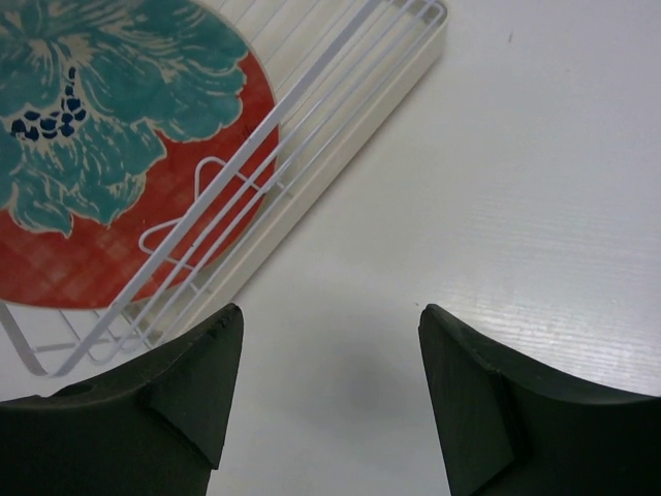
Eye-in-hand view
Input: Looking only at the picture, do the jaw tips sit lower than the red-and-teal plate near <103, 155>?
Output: yes
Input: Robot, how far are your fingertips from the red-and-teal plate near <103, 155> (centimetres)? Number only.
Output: 18.8
